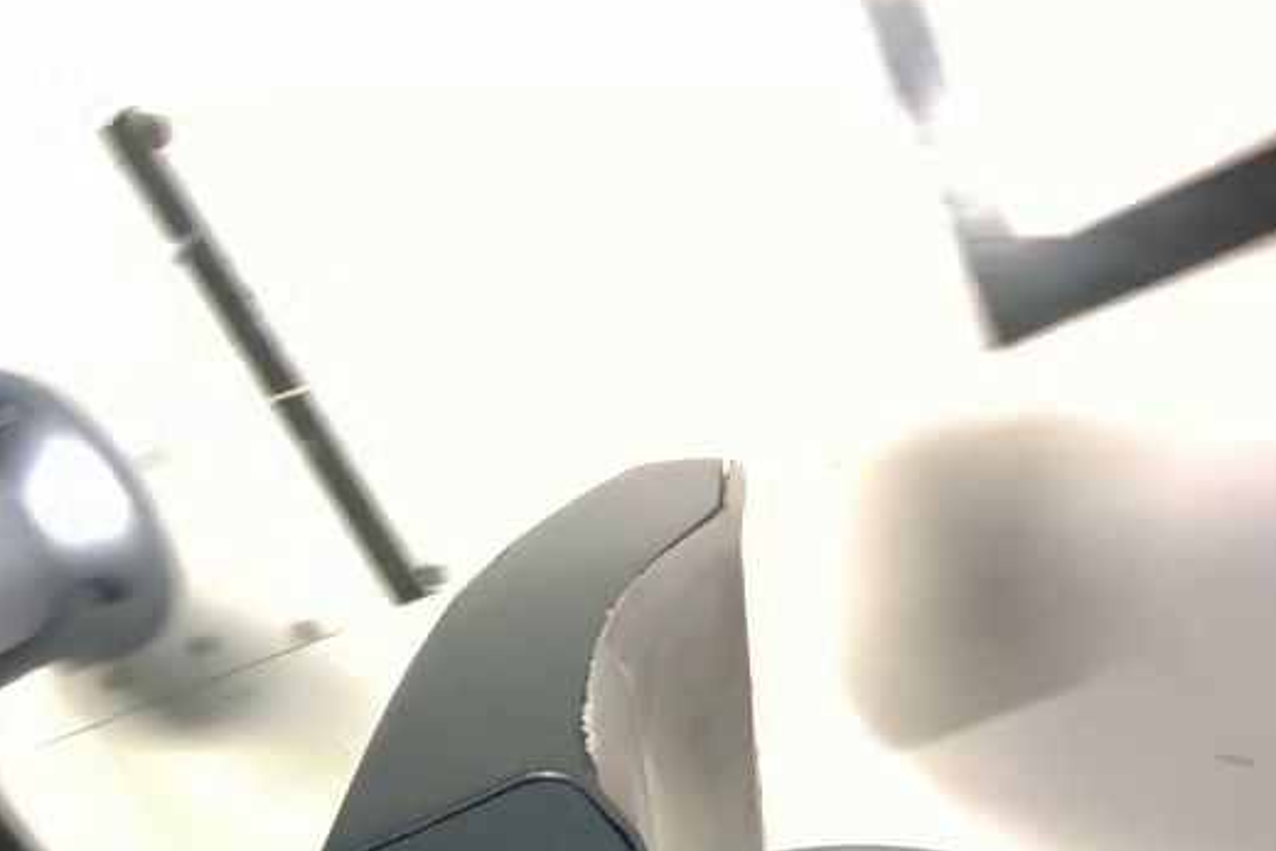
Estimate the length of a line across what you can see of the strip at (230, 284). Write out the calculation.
Actual size ≈ 15.0 cm
Edge pixels: (123, 110), (422, 596)
Apparent size = sqrt((422 - 123)^2 + (596 - 110)^2) = 571 px
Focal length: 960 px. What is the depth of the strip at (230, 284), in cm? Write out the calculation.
Depth = focal length * actual size / apparent size = 960 * 15.0 / 571 = 25.2 cm
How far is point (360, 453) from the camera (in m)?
0.269
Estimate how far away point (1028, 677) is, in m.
0.227
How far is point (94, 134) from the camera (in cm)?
25.5
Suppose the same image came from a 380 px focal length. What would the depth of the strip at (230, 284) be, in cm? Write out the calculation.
Depth = focal length * actual size / apparent size = 380 * 15.0 / 571 = 10.0 cm
